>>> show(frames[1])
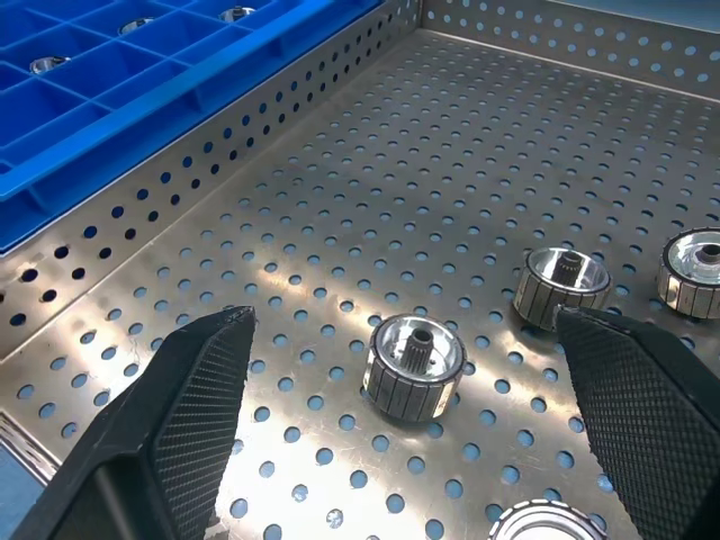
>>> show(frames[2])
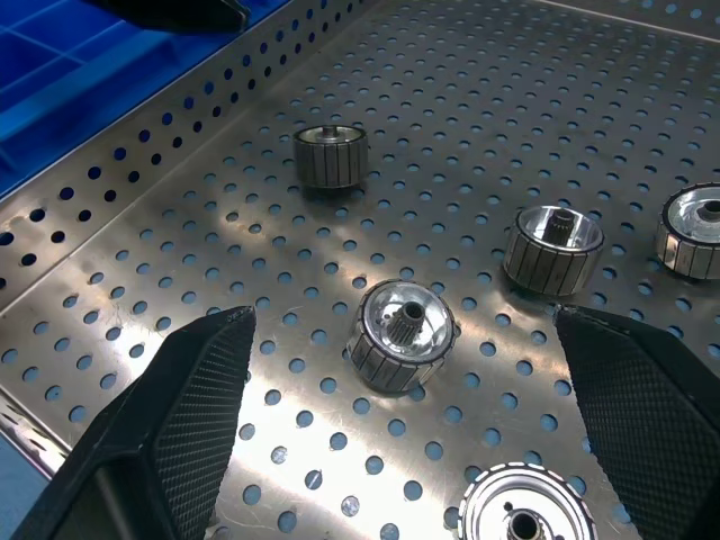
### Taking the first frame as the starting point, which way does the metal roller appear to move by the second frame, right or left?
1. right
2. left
1.

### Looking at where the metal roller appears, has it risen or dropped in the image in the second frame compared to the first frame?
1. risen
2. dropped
1.

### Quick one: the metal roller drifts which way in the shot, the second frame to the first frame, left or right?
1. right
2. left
2.

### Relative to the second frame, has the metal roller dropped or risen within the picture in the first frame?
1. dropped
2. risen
1.

